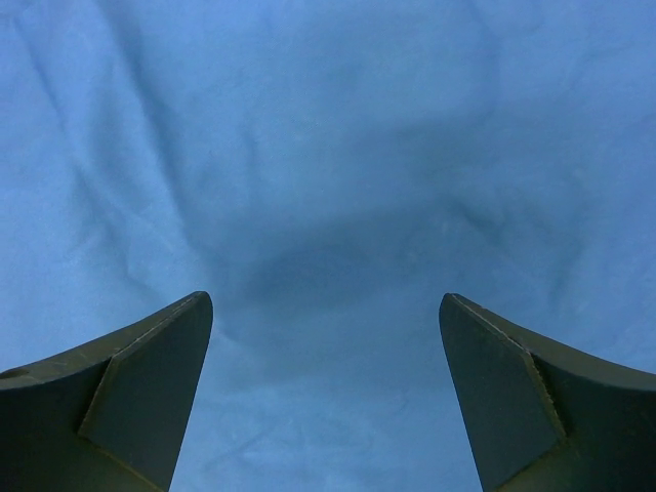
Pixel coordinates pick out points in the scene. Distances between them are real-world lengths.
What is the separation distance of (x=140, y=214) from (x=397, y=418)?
0.177 m

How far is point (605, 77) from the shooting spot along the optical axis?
19.3 cm

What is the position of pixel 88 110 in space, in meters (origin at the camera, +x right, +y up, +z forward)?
(-0.116, 0.066, 0.195)

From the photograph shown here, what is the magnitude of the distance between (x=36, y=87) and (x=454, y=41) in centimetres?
20.2

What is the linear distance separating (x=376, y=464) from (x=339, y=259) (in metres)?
0.123

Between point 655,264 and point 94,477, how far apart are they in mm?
257

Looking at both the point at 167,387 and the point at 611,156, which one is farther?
the point at 611,156

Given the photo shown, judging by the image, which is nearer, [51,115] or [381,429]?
[51,115]

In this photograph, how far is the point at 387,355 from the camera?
0.219 metres

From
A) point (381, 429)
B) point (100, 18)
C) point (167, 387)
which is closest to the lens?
point (167, 387)

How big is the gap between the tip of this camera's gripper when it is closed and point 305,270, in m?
0.061

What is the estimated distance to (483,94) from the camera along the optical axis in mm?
194

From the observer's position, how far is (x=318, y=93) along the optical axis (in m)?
0.194

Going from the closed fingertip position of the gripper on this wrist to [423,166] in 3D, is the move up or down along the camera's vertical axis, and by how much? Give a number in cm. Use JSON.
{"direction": "up", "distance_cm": 5.7}

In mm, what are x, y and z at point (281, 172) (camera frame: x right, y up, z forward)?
(-22, 36, 201)

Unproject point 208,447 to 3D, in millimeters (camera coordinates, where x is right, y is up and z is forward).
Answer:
(-67, -116, 230)

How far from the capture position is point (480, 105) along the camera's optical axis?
195mm

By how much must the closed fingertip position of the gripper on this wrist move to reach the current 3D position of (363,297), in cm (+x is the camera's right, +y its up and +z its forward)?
(2.3, -0.9, 6.3)

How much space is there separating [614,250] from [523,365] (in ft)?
0.549

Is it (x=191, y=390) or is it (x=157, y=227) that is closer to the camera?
(x=191, y=390)

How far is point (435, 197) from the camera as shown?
20.3 centimetres

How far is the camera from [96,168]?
0.657 feet

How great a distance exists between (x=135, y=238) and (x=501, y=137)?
19.1cm

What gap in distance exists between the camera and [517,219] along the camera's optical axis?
8.08 inches

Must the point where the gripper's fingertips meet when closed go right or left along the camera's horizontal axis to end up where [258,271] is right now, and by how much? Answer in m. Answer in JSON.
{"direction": "left", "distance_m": 0.032}

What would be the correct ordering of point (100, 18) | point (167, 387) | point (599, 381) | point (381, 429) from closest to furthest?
point (599, 381)
point (167, 387)
point (100, 18)
point (381, 429)

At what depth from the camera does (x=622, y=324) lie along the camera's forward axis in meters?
0.216
